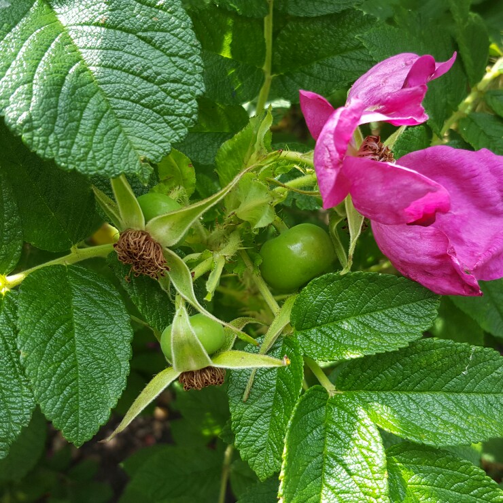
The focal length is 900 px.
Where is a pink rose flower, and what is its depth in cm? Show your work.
Pixel: (368, 174)
Opposite edges: (374, 220), (378, 64)
Apparent span = sqrt((378 - 374)^2 + (220 - 64)^2) = 156 px
Physical span: about 3.6 cm
Distance = focal length * physical span / apparent span = 900 * 3.6 / 156 = 20.8 cm
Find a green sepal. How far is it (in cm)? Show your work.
Pixel: (184, 217)
Opposite edges: (154, 238), (247, 170)
Apparent span = sqrt((247 - 154)^2 + (238 - 170)^2) = 115 px
Physical span: about 2.8 cm
Distance = focal length * physical span / apparent span = 900 * 2.8 / 115 = 21.9 cm
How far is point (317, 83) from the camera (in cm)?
28.0
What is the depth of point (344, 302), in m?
0.23
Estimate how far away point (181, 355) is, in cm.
21.8
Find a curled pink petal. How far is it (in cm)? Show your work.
Pixel: (393, 192)
Opposite edges: (342, 172), (447, 209)
Apparent span = sqrt((447 - 342)^2 + (209 - 172)^2) = 111 px
Physical span: about 2.5 cm
Distance = focal length * physical span / apparent span = 900 * 2.5 / 111 = 20.3 cm
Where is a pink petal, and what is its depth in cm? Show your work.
Pixel: (425, 258)
Opposite edges: (372, 223), (480, 293)
Apparent span = sqrt((480 - 372)^2 + (293 - 223)^2) = 129 px
Physical span: about 3.2 cm
Distance = focal length * physical span / apparent span = 900 * 3.2 / 129 = 22.3 cm
